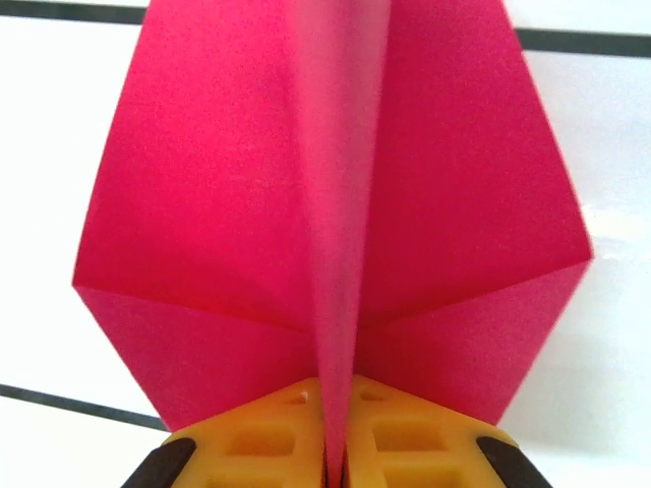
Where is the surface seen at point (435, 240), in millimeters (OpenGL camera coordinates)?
(23, 2, -82)

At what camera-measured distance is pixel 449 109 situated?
79mm

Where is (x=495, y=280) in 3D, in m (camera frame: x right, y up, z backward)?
(0.035, -0.006, -0.081)

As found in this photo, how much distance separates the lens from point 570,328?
86 millimetres

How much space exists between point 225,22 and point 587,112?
74 millimetres

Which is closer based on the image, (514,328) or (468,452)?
(468,452)

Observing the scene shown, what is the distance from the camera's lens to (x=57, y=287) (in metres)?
0.105

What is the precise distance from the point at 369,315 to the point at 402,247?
0.016 m

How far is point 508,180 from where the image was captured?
79mm

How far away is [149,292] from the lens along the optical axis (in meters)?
0.089

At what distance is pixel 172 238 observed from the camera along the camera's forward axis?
0.088 meters

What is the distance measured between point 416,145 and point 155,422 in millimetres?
97

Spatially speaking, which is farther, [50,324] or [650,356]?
[50,324]

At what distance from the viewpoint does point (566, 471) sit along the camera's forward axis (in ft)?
0.299

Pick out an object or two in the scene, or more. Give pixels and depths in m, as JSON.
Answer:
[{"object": "paper plane", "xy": [203, 234], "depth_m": 0.088}]

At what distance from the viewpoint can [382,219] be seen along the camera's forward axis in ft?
0.271

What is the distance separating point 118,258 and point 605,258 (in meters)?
0.104
